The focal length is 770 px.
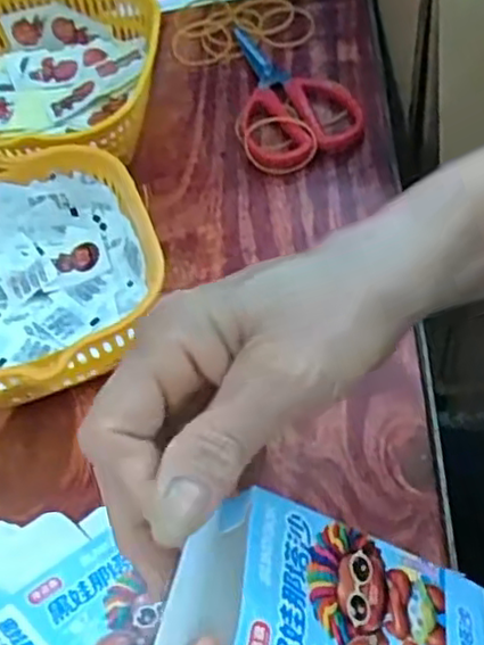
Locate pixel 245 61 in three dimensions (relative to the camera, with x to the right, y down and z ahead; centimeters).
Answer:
(0.4, -18.0, 56.7)

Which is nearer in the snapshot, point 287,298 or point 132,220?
point 287,298

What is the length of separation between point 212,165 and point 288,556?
1.084 feet

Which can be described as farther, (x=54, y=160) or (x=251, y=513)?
(x=54, y=160)

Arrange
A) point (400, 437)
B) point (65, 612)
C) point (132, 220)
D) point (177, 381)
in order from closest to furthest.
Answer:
1. point (177, 381)
2. point (65, 612)
3. point (400, 437)
4. point (132, 220)

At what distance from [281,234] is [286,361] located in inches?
9.82

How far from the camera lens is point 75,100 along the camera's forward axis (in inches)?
20.01

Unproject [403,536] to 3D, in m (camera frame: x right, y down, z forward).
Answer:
(0.077, 0.102, 0.353)

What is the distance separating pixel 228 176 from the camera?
509 mm

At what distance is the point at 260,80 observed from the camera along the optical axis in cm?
54.9

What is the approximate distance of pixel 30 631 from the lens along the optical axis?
325mm

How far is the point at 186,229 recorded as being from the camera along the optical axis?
1.592 ft

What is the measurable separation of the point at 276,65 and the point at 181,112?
0.07 metres

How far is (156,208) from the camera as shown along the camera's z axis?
19.54 inches

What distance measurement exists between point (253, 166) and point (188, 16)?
0.17 meters

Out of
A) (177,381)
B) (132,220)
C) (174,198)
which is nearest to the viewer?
(177,381)

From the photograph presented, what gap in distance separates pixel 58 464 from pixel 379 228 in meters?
0.23

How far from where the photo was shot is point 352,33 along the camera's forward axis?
0.57m

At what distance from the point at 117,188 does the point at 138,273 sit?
4.7 cm

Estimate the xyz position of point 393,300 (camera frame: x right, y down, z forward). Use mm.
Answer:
(48, -6, 244)

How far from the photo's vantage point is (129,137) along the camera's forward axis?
47.8 centimetres

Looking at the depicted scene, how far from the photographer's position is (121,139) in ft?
1.56

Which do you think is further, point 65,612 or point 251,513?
point 65,612
